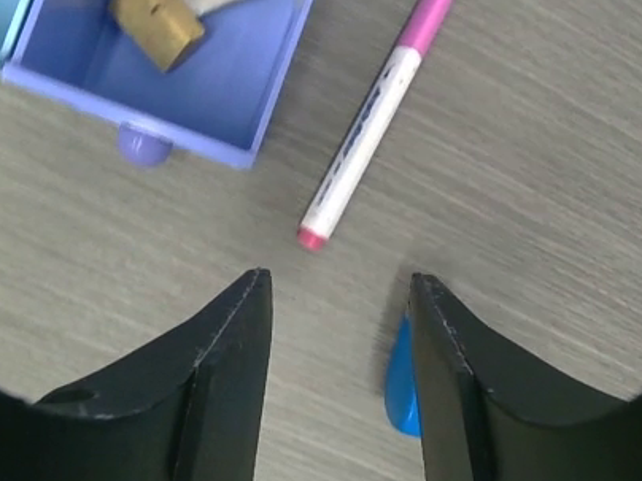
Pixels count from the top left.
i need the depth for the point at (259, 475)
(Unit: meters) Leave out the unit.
0.274
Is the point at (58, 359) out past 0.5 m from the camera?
No.
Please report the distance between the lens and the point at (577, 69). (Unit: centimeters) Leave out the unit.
27.4
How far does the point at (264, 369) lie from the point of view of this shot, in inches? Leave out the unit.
5.4
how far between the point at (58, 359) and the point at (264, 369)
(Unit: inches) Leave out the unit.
6.2
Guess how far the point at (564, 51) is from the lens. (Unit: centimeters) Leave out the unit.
27.2
